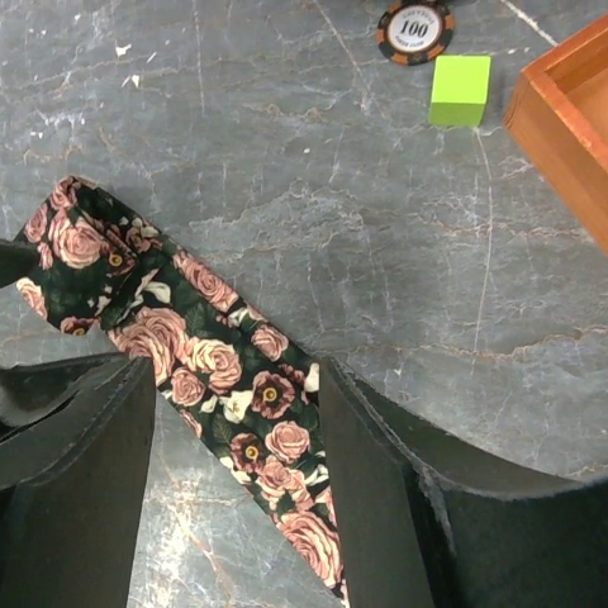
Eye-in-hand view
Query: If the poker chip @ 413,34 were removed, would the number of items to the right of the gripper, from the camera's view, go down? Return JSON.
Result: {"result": "yes"}
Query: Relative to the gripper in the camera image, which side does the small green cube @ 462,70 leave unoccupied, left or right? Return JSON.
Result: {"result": "left"}
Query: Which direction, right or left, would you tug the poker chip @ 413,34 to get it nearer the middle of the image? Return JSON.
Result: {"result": "left"}
